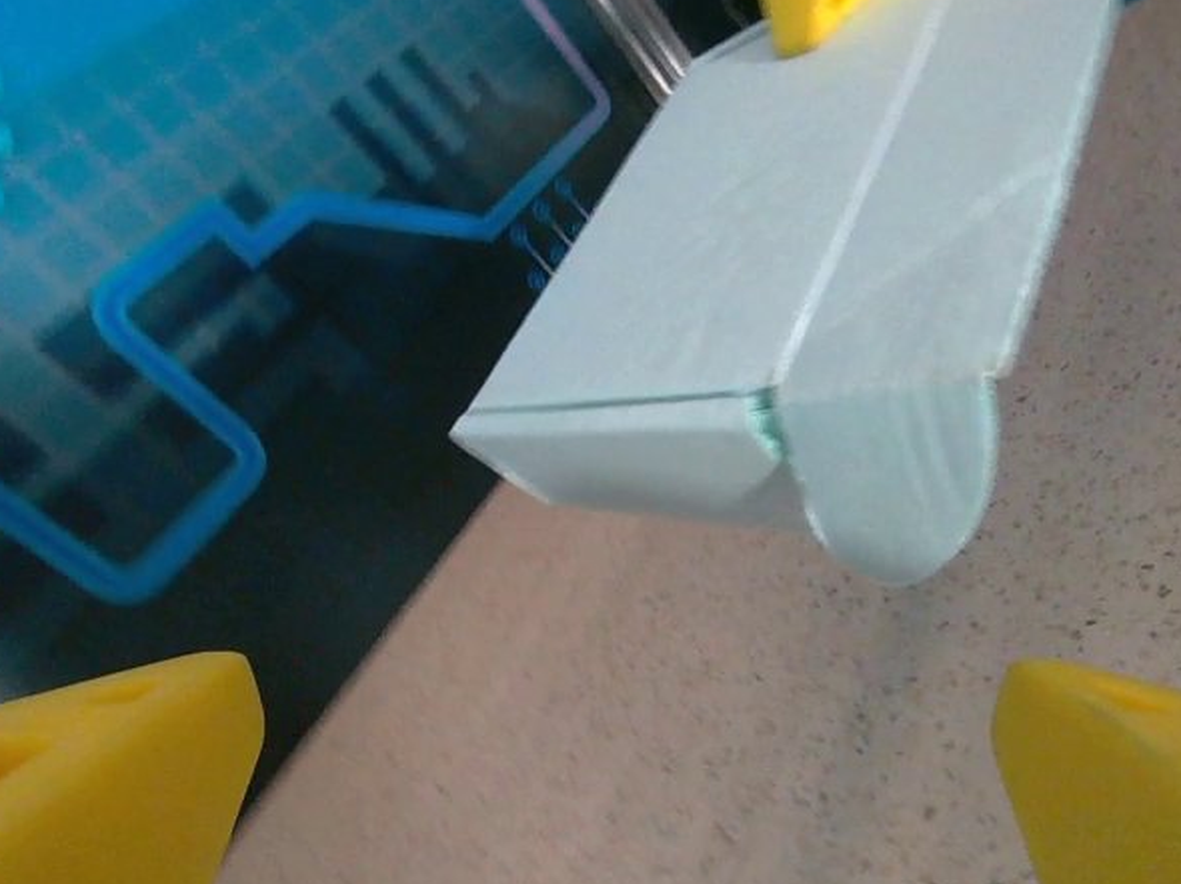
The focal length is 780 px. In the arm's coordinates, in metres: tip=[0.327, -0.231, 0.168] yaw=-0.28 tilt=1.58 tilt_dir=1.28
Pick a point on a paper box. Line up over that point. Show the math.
Paper box: pixel (813, 277)
Spot straight below the gripper: below the image
Gap right in the image ≈ 0.047 m
Gap up in the image ≈ 0.070 m
Image right, in the arm's axes = (cos(yaw), sin(yaw)) = (cos(-0.28), sin(-0.28)) = (0.961, -0.276)
Image up, in the arm's axes = (-sin(yaw), cos(yaw)) = (0.276, 0.961)
Move = gap right × image right + gap up × image up = 0.047 × (0.961, -0.276) + 0.070 × (0.276, 0.961) = (0.064, 0.054) m
Target = tip + move = (0.327, -0.231) + (0.064, 0.054) = (0.391, -0.177) m
Length of the move = √(0.064² + 0.054²) = 0.084 m
Already lined up (within 0.02 m)? 0.084 ≥ 0.02, so no
